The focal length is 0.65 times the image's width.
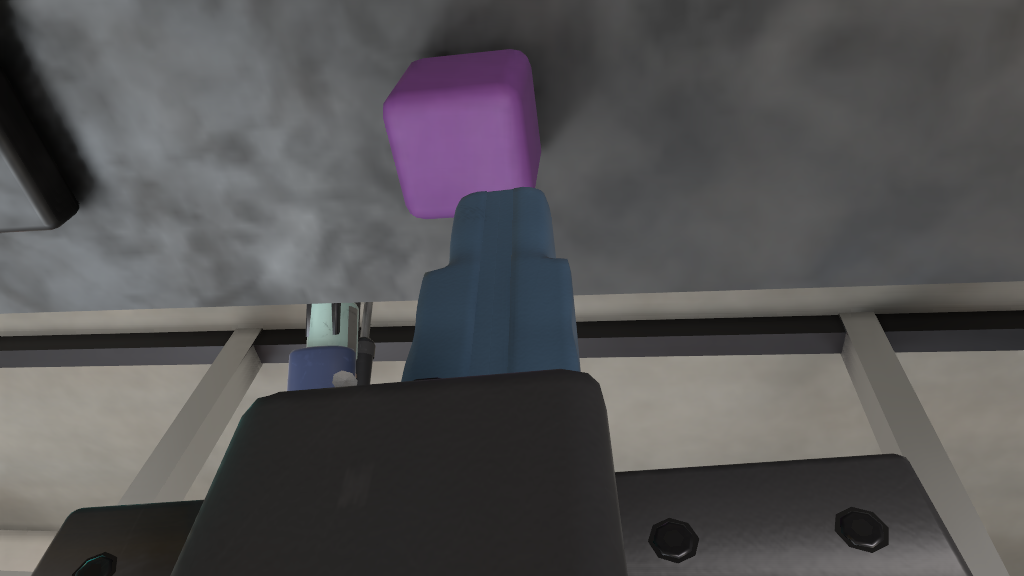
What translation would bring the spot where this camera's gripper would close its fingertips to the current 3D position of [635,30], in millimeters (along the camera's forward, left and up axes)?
(44, -38, 66)

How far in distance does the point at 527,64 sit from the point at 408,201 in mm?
55

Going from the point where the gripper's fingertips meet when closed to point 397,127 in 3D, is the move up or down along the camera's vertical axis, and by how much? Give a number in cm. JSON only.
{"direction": "up", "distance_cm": 3.3}

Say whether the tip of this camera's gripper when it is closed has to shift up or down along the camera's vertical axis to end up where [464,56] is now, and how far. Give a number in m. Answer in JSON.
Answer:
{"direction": "up", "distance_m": 0.059}

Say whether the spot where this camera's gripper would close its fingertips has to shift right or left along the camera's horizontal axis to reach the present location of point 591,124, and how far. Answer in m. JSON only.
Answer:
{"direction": "right", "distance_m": 0.027}

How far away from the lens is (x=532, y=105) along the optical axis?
0.205m

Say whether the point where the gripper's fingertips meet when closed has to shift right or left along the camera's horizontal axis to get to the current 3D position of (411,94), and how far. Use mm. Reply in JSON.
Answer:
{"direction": "left", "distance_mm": 27}

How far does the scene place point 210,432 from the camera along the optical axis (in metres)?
1.226

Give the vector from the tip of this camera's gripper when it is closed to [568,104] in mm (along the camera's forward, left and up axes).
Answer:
(60, -19, 48)

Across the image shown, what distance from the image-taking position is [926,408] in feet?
4.429

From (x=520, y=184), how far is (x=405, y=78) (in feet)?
0.150

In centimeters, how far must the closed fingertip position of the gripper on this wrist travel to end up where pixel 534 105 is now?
7.0

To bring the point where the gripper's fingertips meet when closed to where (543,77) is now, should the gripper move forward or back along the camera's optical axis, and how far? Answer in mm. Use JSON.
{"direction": "forward", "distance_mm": 56}

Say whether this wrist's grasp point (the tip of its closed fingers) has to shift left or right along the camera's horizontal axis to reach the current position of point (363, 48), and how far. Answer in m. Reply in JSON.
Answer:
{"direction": "left", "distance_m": 0.047}

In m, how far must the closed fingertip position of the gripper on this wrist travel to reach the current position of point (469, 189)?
0.043

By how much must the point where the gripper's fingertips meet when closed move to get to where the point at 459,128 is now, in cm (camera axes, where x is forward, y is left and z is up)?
(2.6, 1.4, 3.3)

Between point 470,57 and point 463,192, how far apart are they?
0.138ft

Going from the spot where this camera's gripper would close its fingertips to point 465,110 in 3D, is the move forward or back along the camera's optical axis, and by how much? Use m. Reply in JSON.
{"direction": "forward", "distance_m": 0.023}

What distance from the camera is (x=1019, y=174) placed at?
0.216m

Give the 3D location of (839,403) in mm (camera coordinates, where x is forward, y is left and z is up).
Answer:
(1367, -665, -235)
